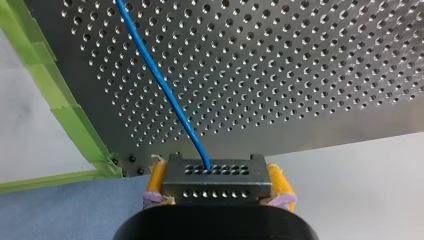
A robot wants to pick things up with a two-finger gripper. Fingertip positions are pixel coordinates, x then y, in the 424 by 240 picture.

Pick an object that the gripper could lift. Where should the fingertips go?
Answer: [[141, 89], [175, 32]]

